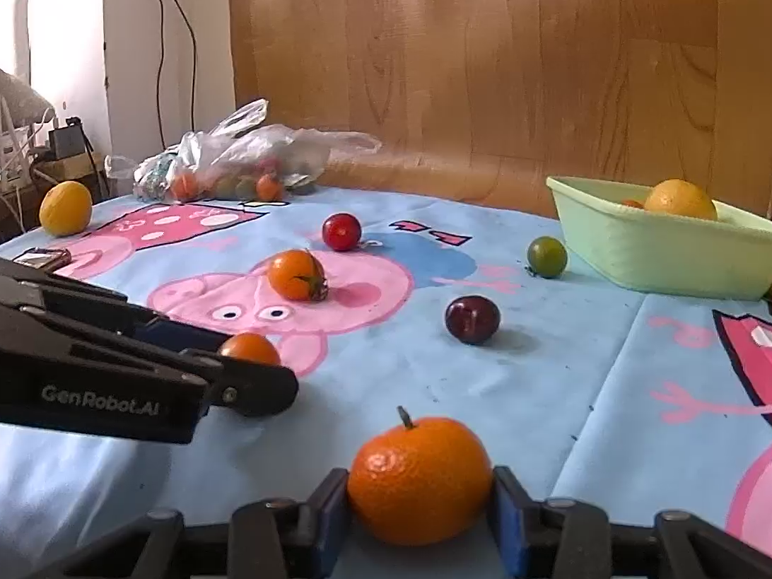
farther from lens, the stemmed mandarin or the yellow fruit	the yellow fruit
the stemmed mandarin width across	0.035 m
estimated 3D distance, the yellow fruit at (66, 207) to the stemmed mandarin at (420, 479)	0.545 m
